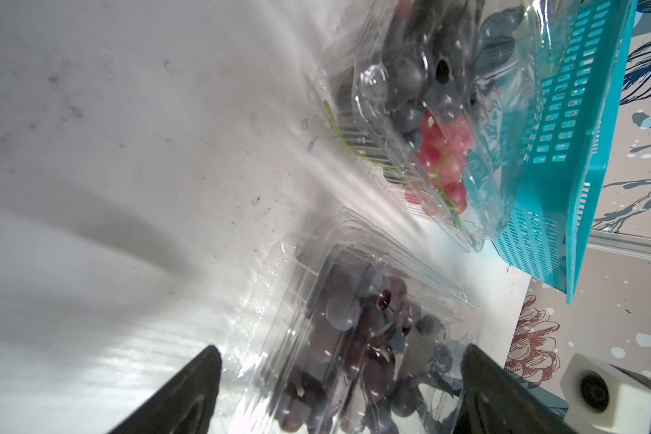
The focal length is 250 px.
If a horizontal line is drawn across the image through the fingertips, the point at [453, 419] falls below it.
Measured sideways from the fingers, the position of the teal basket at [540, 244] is 232 millimeters to the right.
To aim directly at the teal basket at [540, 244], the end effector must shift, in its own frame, down.
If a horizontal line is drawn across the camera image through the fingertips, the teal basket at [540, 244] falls above it.
